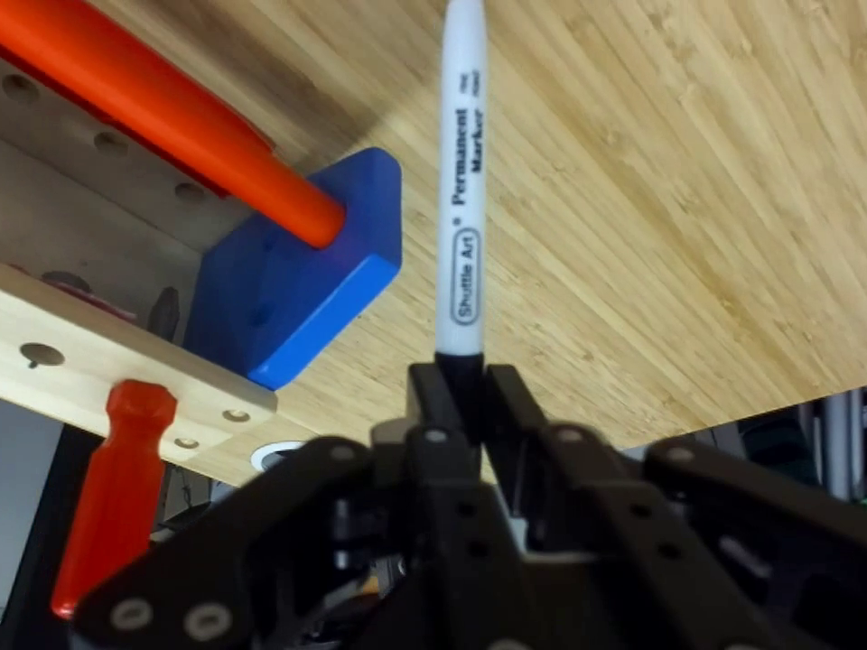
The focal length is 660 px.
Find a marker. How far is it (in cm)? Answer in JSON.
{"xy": [461, 199], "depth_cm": 16.4}
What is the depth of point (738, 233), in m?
0.334
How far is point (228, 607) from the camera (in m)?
0.086
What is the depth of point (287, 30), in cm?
25.5
